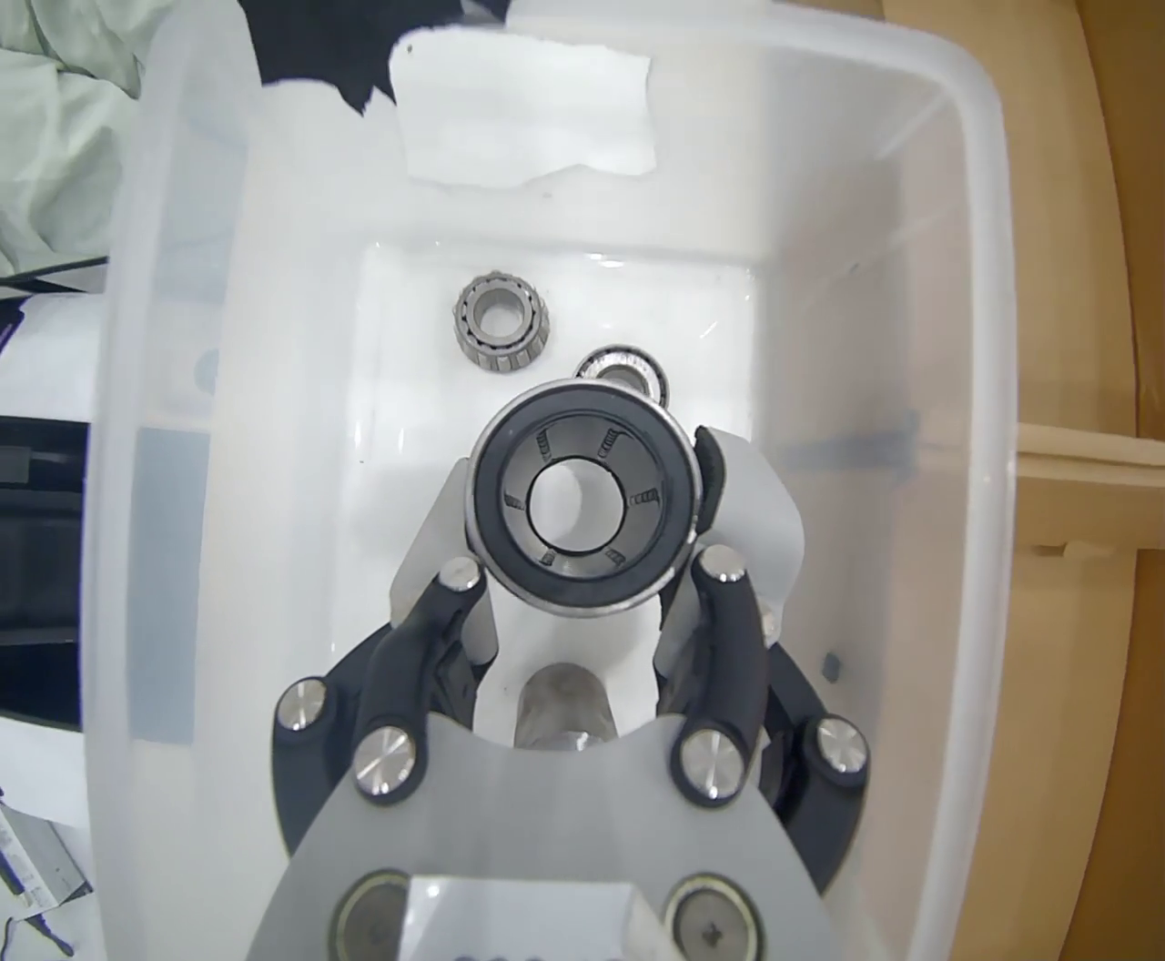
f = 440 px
Width of the large black-lined bearing near x=584, y=479 please. Report lengths in centimetres. Answer in a sentence. -> From the image, the width of the large black-lined bearing near x=584, y=479 is estimated at 5.0 cm.
what depth is the large black-lined bearing near x=584, y=479 at
Report lengths in centimetres. Answer in a sentence. -> In camera coordinates, the large black-lined bearing near x=584, y=479 has a depth of 18.0 cm.
